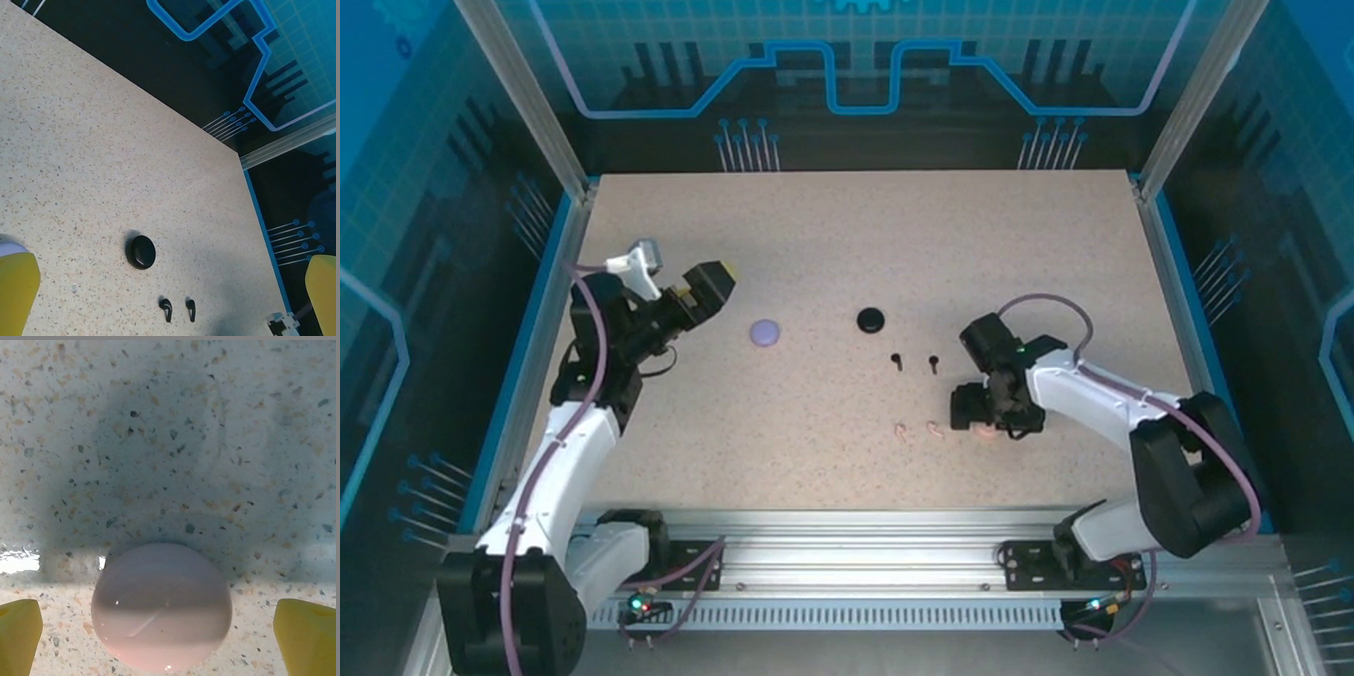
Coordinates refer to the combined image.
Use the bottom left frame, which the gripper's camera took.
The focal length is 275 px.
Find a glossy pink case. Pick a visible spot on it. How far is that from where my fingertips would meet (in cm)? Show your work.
Where the fingertips would meet: at (157, 612), depth: about 9.3 cm
Glossy pink case: at (162, 606), depth: about 9.0 cm
Forward = object depth - fingertip depth = 9.0 - 9.3 = -0.3 cm
Right of the fingertips: about 0.2 cm
Down from the fingertips: about -0.3 cm
Total distance = sqrt(forward^2 + right^2 + down^2) = sqrt((-0.3)^2 + 0.2^2 + (-0.3)^2) = 0.5 cm
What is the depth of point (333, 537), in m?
0.10
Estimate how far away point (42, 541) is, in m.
0.10
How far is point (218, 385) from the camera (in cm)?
8.5
